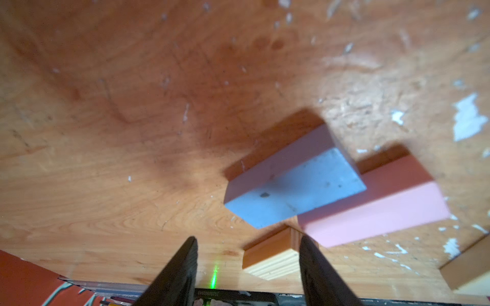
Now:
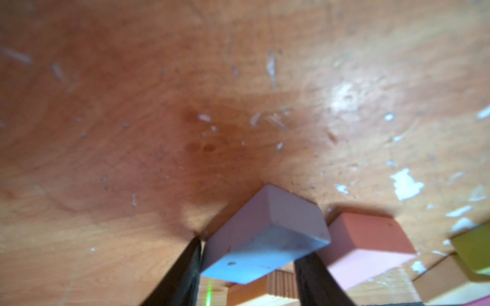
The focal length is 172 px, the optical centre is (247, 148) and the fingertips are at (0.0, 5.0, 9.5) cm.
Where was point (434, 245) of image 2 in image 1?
[477, 215]
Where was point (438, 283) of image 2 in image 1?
[474, 265]
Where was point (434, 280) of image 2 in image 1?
[469, 263]
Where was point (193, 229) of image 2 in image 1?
[232, 160]
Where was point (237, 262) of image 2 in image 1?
[270, 195]
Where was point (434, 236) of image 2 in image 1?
[480, 200]
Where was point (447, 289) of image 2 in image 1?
[483, 271]
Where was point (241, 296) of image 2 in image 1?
[259, 255]
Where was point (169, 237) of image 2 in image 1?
[205, 169]
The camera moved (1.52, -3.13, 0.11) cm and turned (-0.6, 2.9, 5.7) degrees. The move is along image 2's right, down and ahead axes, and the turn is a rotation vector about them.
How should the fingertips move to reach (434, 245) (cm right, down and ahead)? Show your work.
In image 1: (477, 215)
Lens distortion: small
Corrected for the turn = (477, 215) rotated by (0.6, -2.9, -5.7) degrees = (459, 188)
Shift in y = 188 - 245 = -57 px
Pixels from centre = 188 - 148 = 40 px
Depth = (focal length · move down - pixels from centre · move ahead) / shift = (172 · (-3.13) - 40 · 0.11) / (-57) = (-538.36 - 4.4) / (-57) = -542.76 / (-57) = 9.5 cm
Right of the camera ≈ 10.4 cm
Down from the camera ≈ 5.1 cm
From the fingertips = (right, down, depth) - fingertips = (10.4, 5.1, 9.5) - (0.0, 5.0, 9.5) = (10.4, 0.1, 0.0) cm
Would the fingertips close on that exact spot? no
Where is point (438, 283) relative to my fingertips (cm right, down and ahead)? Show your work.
In image 1: (474, 265)
Lens distortion: small
Corrected for the turn = (474, 265) rotated by (0.6, -2.9, -5.7) degrees = (460, 234)
Shift in y = 234 - 283 = -49 px
Pixels from centre = 234 - 148 = 86 px
Depth = (focal length · move down - pixels from centre · move ahead) / shift = (172 · (-3.13) - 86 · 0.11) / (-49) = (-538.36 - 9.46) / (-49) = -547.82 / (-49) = 11.2 cm
Right of the camera ≈ 12.5 cm
Down from the camera ≈ 8.3 cm
From the fingertips = (right, down, depth) - fingertips = (12.5, 8.3, 11.2) - (0.0, 5.0, 9.5) = (12.5, 3.3, 1.7) cm
Would the fingertips close on that exact spot? no
